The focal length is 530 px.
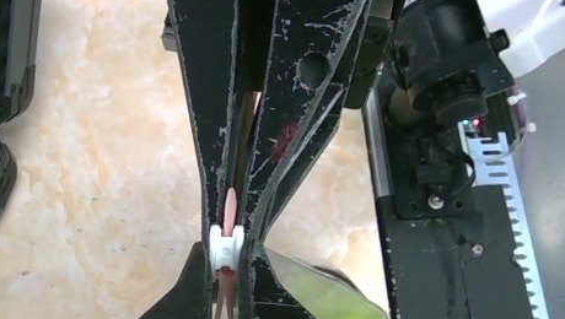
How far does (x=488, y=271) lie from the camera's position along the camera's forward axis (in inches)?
18.31

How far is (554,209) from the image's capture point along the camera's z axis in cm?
49.7

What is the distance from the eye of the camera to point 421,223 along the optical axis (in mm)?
477

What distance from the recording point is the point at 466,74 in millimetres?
378

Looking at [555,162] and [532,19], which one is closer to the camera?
[532,19]

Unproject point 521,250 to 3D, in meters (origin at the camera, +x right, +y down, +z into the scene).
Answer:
(0.205, 0.080, 0.477)

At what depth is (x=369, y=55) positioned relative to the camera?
16.6cm

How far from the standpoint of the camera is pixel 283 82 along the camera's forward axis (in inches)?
5.20

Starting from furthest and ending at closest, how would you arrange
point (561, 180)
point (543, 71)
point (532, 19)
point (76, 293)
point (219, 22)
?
point (543, 71) > point (561, 180) > point (76, 293) > point (532, 19) > point (219, 22)

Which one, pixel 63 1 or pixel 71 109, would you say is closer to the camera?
pixel 71 109

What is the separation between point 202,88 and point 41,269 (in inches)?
13.93

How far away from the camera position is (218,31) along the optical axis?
0.414ft

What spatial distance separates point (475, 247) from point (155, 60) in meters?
0.34

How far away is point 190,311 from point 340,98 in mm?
107

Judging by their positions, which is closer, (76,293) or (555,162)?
(76,293)

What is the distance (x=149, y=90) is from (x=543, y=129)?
0.37 meters

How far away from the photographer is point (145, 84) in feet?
1.62

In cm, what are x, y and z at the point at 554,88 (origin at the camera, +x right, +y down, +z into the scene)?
(26.2, -6.8, 54.3)

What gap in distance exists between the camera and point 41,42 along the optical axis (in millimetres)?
495

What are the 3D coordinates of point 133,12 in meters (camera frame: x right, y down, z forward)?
(-0.149, -0.145, 0.519)

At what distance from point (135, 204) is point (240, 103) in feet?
1.11

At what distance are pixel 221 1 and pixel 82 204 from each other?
368 millimetres

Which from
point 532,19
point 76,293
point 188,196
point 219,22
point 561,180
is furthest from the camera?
point 561,180
